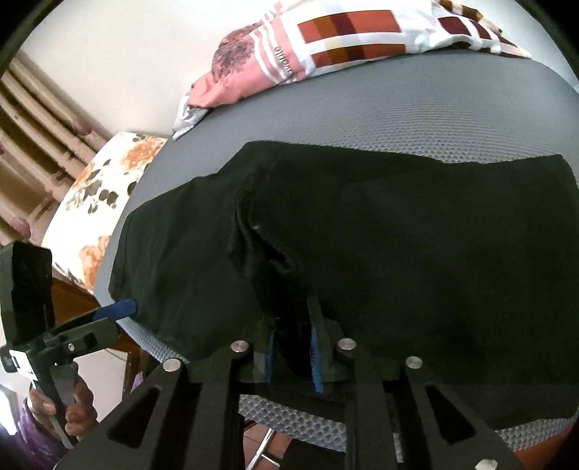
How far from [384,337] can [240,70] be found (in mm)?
486

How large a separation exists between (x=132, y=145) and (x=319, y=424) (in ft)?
3.148

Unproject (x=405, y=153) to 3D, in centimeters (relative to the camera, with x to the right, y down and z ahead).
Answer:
(10.5, -8.3, 16.9)

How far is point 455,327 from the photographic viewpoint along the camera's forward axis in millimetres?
91

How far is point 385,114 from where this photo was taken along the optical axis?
0.667ft

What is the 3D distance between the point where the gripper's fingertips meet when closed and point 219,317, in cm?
7.5

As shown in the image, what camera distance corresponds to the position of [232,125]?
38.0 centimetres

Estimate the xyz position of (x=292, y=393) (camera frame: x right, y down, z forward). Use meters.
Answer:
(0.003, 0.096, 0.122)

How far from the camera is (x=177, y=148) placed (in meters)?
0.507

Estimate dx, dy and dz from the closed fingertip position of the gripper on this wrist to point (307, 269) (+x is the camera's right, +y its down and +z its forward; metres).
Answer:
(0.011, -0.021, 0.014)

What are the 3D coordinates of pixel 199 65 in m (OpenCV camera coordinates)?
(-0.268, -0.545, 0.471)

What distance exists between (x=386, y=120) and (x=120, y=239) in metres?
0.449

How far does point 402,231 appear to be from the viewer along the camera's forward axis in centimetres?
12.7

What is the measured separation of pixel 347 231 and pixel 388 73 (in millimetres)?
292

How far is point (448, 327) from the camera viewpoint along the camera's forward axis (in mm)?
93

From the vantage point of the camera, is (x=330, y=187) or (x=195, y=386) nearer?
(x=195, y=386)

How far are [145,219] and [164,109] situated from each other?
2.092 ft

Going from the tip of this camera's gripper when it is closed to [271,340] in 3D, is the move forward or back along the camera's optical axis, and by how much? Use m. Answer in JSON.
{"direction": "back", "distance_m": 0.044}

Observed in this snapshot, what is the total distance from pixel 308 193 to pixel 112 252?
54.0 cm

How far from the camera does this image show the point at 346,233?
0.472 ft

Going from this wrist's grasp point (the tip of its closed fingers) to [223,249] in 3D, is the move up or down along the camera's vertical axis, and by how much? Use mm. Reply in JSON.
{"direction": "up", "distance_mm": 33}

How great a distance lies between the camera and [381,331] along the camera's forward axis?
0.362ft

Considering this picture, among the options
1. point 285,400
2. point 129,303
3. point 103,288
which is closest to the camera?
point 285,400

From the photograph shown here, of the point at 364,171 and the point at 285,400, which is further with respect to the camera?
the point at 364,171

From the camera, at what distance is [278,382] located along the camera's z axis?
0.128m

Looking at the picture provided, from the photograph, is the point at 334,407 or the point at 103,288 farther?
the point at 103,288

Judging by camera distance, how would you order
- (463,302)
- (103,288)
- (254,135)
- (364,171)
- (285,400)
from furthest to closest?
(103,288)
(254,135)
(364,171)
(285,400)
(463,302)
